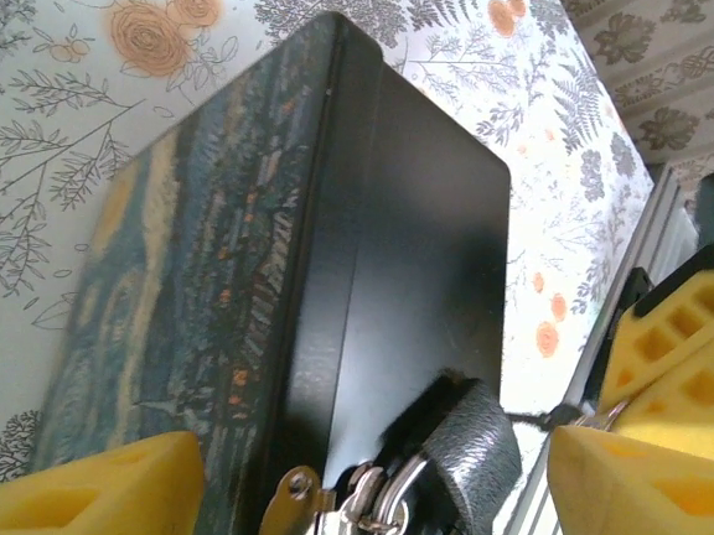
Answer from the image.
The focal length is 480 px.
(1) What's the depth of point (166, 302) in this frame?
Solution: The depth is 14.9 centimeters.
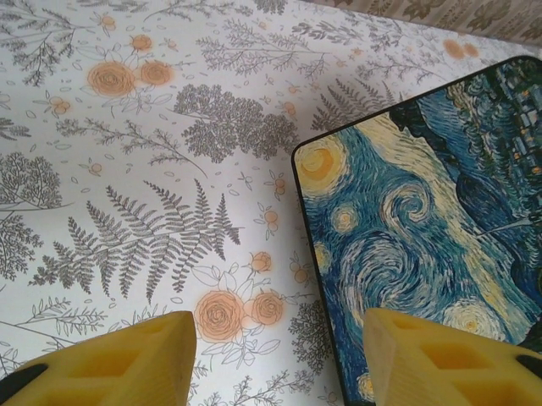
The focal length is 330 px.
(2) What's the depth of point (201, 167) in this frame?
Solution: The depth is 30.7 centimeters.
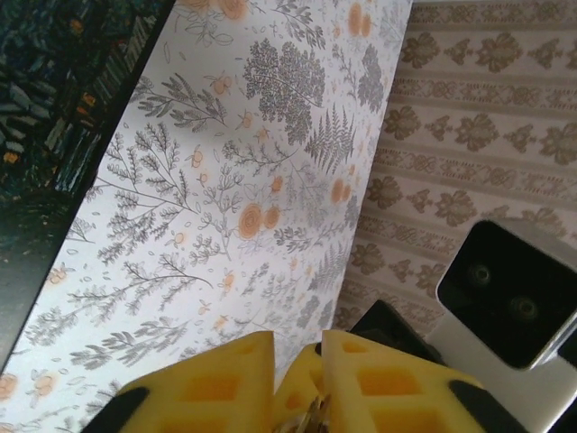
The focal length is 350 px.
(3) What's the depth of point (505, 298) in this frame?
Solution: The depth is 12.5 centimeters.
